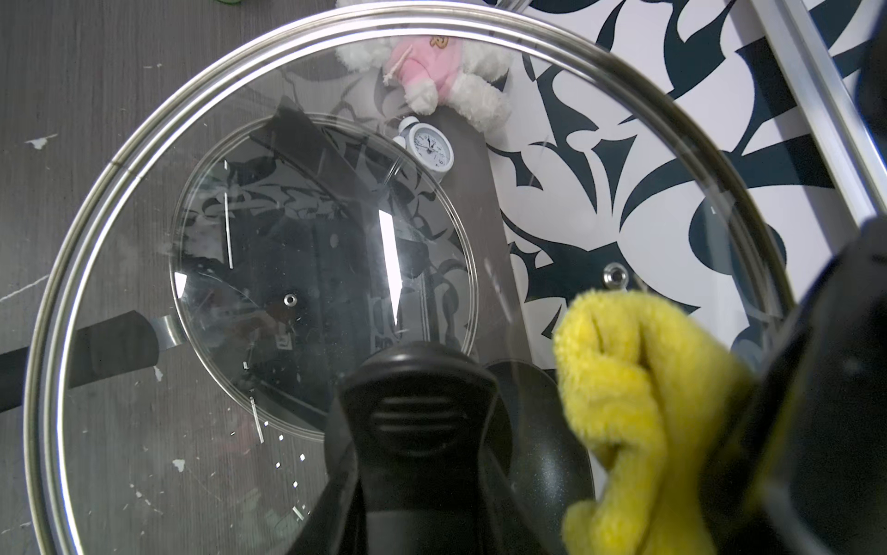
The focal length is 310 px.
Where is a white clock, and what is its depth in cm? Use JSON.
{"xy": [420, 137], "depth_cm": 48.2}
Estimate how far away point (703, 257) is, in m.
0.409
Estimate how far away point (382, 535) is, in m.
0.066
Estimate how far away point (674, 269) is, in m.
0.434
